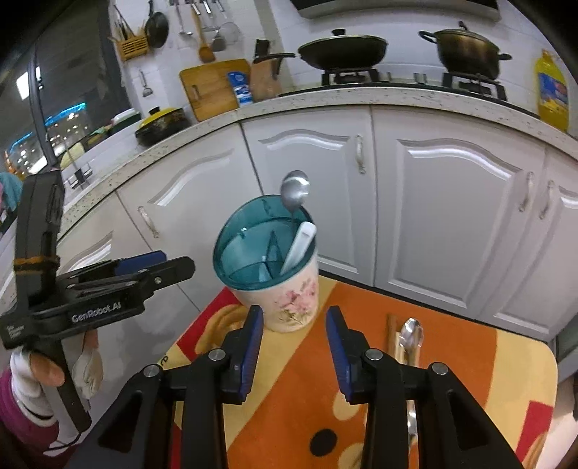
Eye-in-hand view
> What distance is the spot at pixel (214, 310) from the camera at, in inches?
~13.7 inches
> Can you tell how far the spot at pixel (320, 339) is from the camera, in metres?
~0.270 metres
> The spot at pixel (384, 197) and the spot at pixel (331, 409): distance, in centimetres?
~52.9 centimetres
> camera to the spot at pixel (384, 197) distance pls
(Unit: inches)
~22.0 inches
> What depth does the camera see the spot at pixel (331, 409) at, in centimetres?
~20.0 centimetres
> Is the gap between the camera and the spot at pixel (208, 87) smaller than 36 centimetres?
nope
